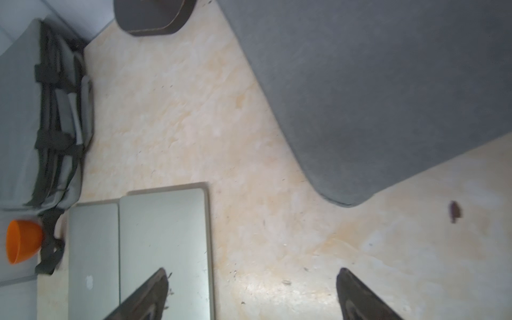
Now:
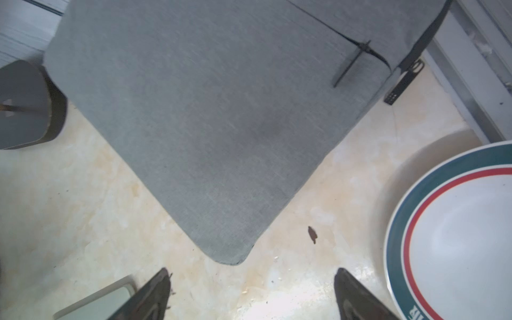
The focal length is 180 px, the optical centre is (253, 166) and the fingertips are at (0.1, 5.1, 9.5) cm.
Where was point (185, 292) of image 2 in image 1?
[258, 218]
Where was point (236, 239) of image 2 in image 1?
[364, 177]
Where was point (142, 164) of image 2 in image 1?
[274, 65]
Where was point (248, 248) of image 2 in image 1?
[374, 192]
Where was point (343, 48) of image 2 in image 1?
out of view
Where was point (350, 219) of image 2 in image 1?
out of view
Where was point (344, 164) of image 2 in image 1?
out of view
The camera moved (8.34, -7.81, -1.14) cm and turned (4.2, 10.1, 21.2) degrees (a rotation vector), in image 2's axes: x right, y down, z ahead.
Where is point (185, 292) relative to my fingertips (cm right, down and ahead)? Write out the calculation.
In image 1: (258, 218)
Lens distortion: small
With the camera's turn undone = (258, 218) rotated by (-4.2, -10.1, -21.2) degrees = (248, 233)
Disparity in x = 248 - 185 = 63 px
Pixels from centre = 248 - 253 = -5 px
Depth = (focal length * move right - pixels from centre * move ahead) / disparity = (180 * 8.34 - (-5) * (-1.14)) / 63 = (1501.2 - 5.7) / 63 = 1495.5 / 63 = 23.7 cm
Right of the camera ~ -9.0 cm
Down from the camera ~ 15.5 cm
Offset = (right, down, depth) - fingertips = (-9.0, 15.5, 23.7) - (0.1, 5.1, 9.5) = (-9.1, 10.4, 14.2) cm
Between the fingers? no
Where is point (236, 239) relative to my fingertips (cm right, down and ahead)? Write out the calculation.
In image 1: (364, 177)
Lens distortion: small
With the camera's turn undone = (364, 177) rotated by (-4.2, -10.1, -21.2) degrees = (324, 157)
Disparity in x = 324 - 236 = 88 px
Pixels from centre = 324 - 253 = 71 px
Depth = (focal length * move right - pixels from centre * move ahead) / disparity = (180 * 8.34 - 71 * (-1.14)) / 88 = (1501.2 - (-80.94)) / 88 = 1582.14 / 88 = 18.0 cm
Right of the camera ~ -1.6 cm
Down from the camera ~ 6.8 cm
Offset = (right, down, depth) - fingertips = (-1.6, 6.8, 18.0) - (0.1, 5.1, 9.5) = (-1.7, 1.7, 8.5) cm
Between the fingers? no
